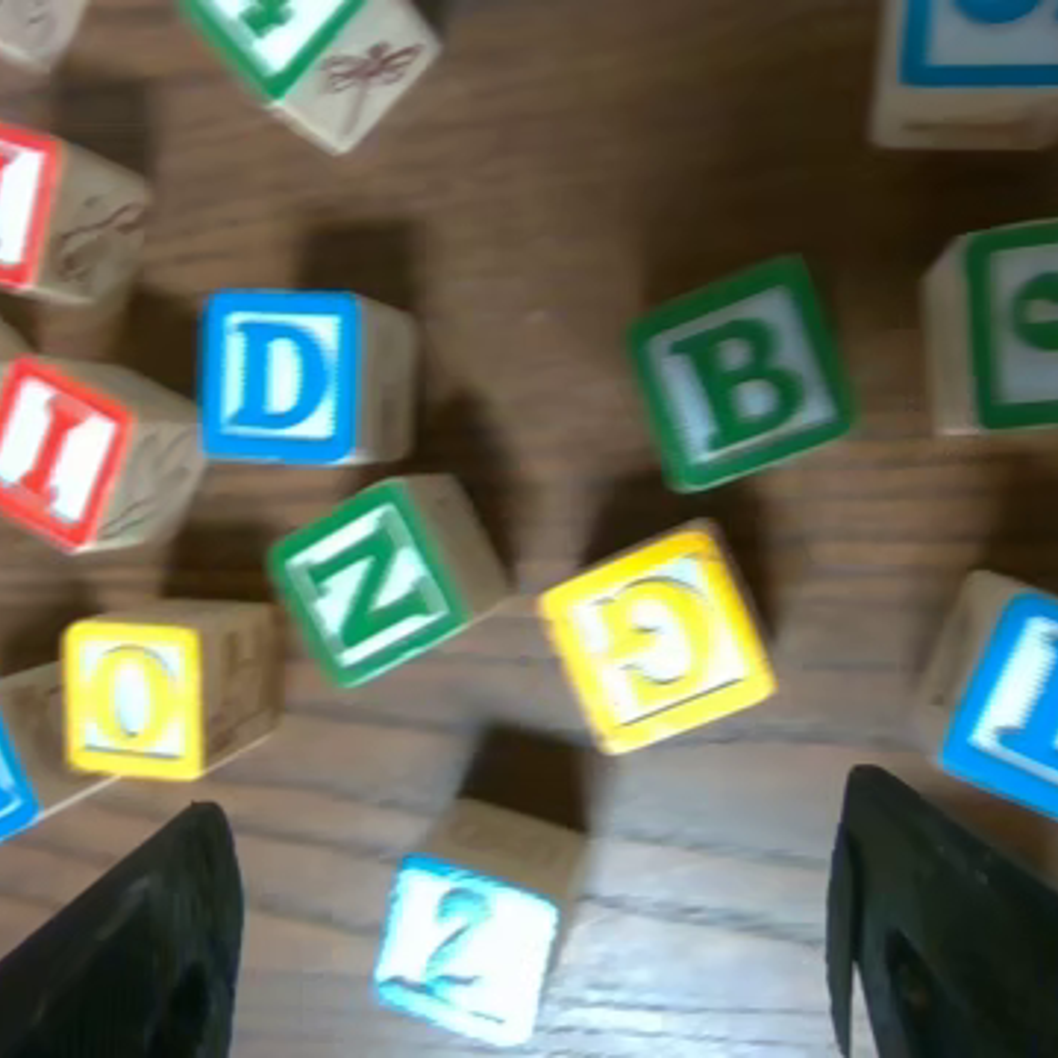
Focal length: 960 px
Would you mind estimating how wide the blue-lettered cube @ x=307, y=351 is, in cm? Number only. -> 4.1
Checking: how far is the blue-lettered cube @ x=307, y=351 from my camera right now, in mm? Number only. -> 169
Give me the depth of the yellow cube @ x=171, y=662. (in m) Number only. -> 0.180
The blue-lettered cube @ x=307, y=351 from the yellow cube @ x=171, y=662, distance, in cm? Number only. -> 6.4
